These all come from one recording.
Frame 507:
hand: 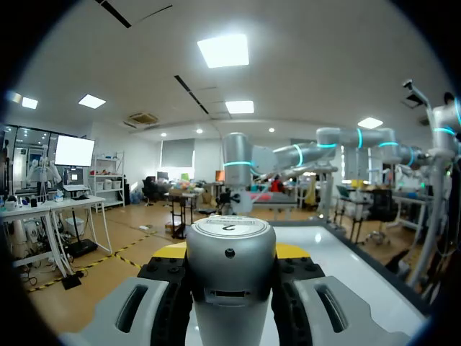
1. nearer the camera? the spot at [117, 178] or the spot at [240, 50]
In this photo, of the spot at [117, 178] and the spot at [240, 50], the one closer to the camera is the spot at [240, 50].
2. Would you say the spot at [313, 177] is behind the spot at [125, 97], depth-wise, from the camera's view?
Yes
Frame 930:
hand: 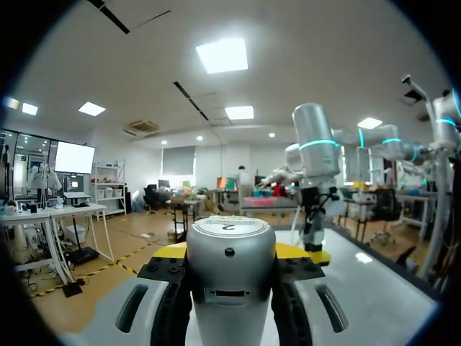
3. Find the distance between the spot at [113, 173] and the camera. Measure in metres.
From the look of it, the spot at [113, 173] is 3.77 metres from the camera.
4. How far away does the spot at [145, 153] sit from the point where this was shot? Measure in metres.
The camera depth at the spot at [145, 153] is 5.07 metres.
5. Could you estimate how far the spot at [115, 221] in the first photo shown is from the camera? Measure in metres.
The spot at [115, 221] in the first photo shown has a depth from the camera of 2.46 metres.
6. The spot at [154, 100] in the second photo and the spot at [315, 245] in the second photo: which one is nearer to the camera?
When the spot at [154, 100] in the second photo and the spot at [315, 245] in the second photo are compared by distance to the camera, the closer is the spot at [315, 245] in the second photo.
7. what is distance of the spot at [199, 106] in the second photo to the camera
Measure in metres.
Relative to the camera, the spot at [199, 106] in the second photo sits at a depth of 2.98 metres.
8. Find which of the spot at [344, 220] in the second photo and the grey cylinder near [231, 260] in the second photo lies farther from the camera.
Checking the spot at [344, 220] in the second photo against the grey cylinder near [231, 260] in the second photo, the farther from the camera turns out to be the spot at [344, 220] in the second photo.
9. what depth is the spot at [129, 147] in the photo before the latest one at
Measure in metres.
The camera sees the spot at [129, 147] in the photo before the latest one at a depth of 4.35 metres.
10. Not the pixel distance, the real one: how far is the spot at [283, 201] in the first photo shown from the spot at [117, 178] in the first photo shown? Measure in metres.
The spot at [283, 201] in the first photo shown and the spot at [117, 178] in the first photo shown sit about 4.85 metres from each other.
